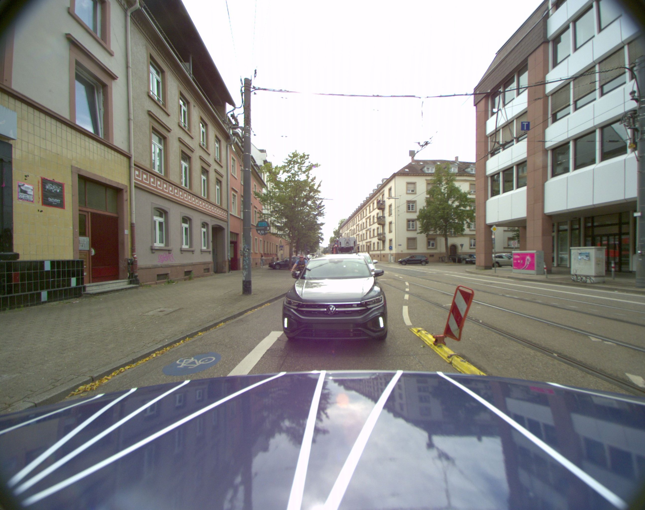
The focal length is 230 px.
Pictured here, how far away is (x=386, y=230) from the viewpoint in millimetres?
44402

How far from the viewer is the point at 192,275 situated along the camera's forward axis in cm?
1254

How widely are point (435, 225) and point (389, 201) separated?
1256 centimetres

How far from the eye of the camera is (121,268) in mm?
8370

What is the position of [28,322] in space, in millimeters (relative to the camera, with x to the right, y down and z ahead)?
(-6507, 1423, 4997)

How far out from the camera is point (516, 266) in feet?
50.9

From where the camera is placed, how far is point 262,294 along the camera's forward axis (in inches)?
370

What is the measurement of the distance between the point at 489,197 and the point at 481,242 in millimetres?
3833

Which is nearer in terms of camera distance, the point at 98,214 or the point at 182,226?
the point at 98,214

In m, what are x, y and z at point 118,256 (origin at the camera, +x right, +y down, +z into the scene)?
(-7.56, -0.04, 8.34)

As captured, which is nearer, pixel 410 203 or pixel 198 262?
pixel 198 262

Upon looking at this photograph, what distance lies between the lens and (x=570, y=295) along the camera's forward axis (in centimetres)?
884

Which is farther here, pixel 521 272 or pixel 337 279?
pixel 521 272

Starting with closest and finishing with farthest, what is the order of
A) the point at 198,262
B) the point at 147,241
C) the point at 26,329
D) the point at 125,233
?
the point at 26,329 → the point at 125,233 → the point at 147,241 → the point at 198,262

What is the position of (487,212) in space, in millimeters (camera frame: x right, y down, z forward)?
(13777, -3789, 19007)

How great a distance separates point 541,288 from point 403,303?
7959 millimetres

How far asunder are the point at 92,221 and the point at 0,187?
240 centimetres

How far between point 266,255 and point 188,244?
20511 mm

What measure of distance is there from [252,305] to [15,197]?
619 cm

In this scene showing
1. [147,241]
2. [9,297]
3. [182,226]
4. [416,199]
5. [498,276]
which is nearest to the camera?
[9,297]

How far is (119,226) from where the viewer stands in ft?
27.4

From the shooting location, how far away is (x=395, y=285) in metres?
11.6

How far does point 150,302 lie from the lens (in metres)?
7.38
